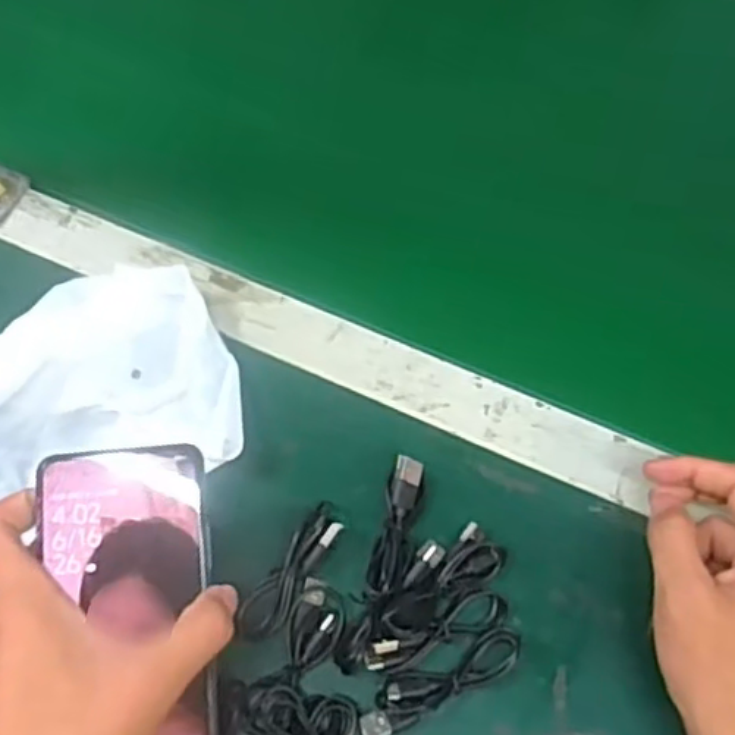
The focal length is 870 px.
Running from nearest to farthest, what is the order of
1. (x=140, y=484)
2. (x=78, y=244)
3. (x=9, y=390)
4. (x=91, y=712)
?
(x=91, y=712)
(x=140, y=484)
(x=9, y=390)
(x=78, y=244)

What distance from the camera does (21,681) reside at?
0.339m

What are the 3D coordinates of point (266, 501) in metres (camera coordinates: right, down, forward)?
(-0.053, 0.071, 0.465)

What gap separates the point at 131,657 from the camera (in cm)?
34.5

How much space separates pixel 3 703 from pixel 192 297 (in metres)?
0.231

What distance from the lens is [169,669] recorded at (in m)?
0.348

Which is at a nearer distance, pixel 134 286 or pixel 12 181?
pixel 134 286

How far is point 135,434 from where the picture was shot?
1.548 ft

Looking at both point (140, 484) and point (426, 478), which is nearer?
point (140, 484)

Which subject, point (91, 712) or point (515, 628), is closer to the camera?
point (91, 712)

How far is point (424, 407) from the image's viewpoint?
487 mm

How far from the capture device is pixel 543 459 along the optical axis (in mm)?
474

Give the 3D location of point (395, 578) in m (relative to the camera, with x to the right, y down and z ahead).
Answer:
(0.014, 0.104, 0.432)

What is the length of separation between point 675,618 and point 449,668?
4.29 inches

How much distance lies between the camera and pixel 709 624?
0.371 m

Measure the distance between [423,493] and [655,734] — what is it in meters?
0.157

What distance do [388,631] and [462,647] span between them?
38 millimetres

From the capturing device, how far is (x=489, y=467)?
468 mm

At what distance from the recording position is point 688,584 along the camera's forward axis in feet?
1.257

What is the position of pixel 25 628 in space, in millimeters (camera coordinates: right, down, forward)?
(-134, 102, 347)

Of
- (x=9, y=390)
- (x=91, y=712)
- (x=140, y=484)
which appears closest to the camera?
(x=91, y=712)

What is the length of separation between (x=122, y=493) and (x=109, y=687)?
8.8 centimetres

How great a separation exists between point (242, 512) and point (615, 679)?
0.203 m
